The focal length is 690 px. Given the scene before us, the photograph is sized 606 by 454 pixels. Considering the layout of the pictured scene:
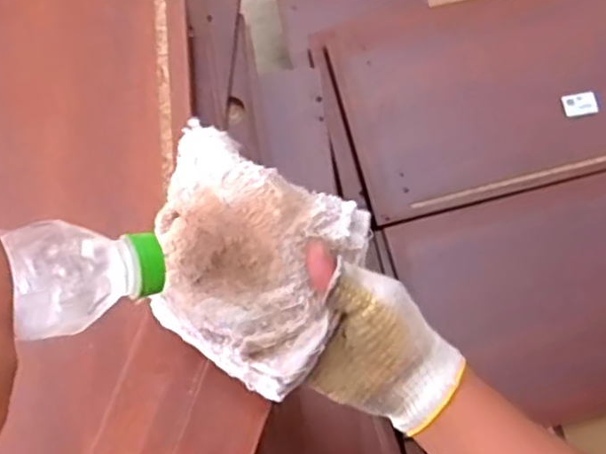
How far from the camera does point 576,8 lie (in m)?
1.368

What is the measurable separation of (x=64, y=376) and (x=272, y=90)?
56.2cm

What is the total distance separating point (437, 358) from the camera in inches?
17.70

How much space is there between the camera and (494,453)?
17.05 inches

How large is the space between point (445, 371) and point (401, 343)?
0.135ft

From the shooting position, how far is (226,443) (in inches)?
21.36

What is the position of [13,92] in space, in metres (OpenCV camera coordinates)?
(-0.246, -0.113, 0.609)

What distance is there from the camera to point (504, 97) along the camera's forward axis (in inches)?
53.74

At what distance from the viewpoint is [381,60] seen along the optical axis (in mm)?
1313

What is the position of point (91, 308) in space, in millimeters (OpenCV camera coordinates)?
(-127, 50, 422)

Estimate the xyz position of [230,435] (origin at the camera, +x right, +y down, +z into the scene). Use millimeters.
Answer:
(-57, 166, 544)

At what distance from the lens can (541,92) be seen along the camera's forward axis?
1350mm

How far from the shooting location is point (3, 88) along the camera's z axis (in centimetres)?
60.9

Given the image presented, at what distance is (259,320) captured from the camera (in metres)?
0.456

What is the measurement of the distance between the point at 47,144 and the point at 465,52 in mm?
968

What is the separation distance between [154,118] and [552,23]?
3.291 feet

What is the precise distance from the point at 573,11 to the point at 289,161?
738mm
